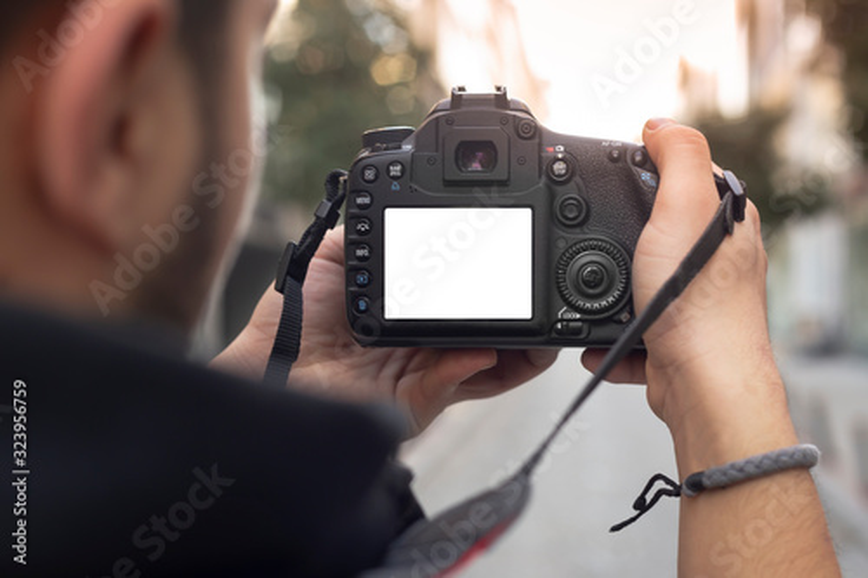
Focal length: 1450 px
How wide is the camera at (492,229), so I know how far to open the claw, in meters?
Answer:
about 0.135 meters
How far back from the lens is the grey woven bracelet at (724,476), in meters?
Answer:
about 0.545 meters
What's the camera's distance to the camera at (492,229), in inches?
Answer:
about 25.3 inches
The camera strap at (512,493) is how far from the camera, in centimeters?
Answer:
about 49.1 centimeters
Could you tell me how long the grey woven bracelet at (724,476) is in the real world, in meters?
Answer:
about 0.083 meters
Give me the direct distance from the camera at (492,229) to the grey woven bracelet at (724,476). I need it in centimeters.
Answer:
about 16.1 centimeters
